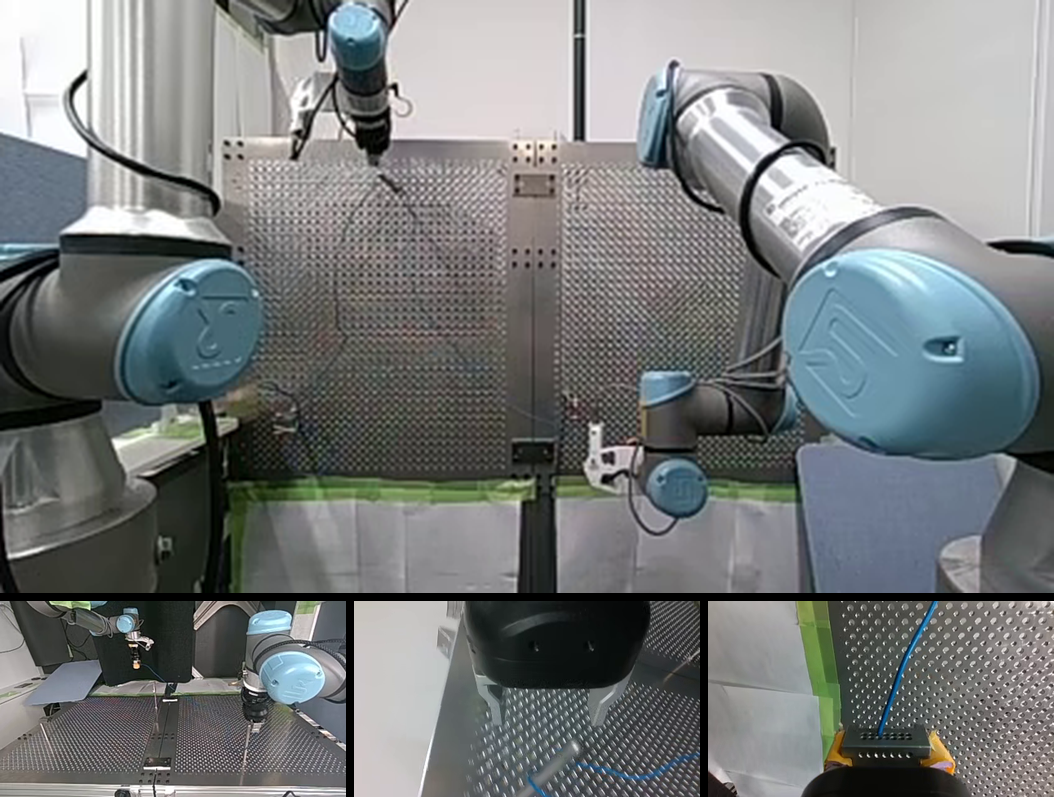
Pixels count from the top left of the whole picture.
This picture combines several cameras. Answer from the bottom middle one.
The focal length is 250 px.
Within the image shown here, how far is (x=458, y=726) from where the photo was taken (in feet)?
1.087

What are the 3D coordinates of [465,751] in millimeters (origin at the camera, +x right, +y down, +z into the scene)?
(-82, 57, 316)

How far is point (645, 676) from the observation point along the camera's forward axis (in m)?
0.546

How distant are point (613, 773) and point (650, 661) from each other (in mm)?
337

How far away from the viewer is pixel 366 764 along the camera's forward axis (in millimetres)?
281

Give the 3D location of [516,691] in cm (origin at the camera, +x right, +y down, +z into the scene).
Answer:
(-2.2, -2.5, 39.8)

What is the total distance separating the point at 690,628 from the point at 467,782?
81.8cm

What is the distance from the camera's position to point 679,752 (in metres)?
0.450

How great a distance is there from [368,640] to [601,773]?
404 millimetres

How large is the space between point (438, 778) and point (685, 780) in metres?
0.390

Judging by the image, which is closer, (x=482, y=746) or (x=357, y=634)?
(x=482, y=746)

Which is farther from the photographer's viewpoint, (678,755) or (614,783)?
(678,755)

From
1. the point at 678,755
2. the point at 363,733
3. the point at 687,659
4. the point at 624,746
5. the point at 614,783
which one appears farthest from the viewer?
the point at 687,659

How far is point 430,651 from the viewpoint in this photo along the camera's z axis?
40.7 cm

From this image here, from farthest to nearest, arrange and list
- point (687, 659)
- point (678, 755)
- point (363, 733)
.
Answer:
point (687, 659)
point (678, 755)
point (363, 733)

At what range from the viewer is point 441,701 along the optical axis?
0.342 meters

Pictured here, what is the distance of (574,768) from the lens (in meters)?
0.357

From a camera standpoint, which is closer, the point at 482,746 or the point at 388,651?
the point at 482,746

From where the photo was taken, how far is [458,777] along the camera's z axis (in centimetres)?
29.7

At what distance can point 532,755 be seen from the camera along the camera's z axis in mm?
347

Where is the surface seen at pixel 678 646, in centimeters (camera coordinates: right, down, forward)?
(40.5, -16.5, 67.8)

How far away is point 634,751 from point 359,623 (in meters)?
0.488

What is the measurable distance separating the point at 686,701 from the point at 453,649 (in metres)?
0.496
